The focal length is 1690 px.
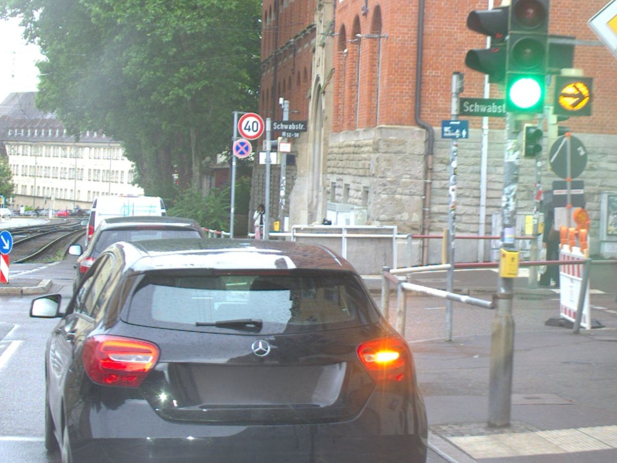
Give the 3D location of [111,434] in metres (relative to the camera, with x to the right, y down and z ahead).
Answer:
(-0.87, 0.89, 7.45)

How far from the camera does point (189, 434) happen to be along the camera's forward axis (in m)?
7.49

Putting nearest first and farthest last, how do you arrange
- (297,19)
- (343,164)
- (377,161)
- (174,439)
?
(174,439)
(377,161)
(343,164)
(297,19)

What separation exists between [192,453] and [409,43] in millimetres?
30820

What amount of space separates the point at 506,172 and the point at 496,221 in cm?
115

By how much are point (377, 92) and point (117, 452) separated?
3470cm

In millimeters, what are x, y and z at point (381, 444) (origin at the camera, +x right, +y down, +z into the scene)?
(332, 953, 7621)

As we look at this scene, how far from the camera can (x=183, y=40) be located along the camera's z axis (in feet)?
196

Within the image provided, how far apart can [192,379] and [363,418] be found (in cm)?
80

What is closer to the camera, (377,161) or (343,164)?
(377,161)

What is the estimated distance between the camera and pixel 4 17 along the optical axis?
245 feet

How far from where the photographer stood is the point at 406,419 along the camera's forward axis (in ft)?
24.9

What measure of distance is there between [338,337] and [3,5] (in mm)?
68806

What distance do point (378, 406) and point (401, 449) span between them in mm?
225

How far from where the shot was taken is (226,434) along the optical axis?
749 cm

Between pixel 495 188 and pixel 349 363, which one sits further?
pixel 495 188

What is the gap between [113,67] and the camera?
76707 millimetres

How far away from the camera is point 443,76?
3788cm

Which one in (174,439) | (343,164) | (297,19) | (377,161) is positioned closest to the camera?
(174,439)

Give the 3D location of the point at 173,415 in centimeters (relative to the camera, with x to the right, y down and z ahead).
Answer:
(-60, 81, 750)

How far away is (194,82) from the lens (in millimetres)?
60770

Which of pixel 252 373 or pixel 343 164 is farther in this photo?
pixel 343 164

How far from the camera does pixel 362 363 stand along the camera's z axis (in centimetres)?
759
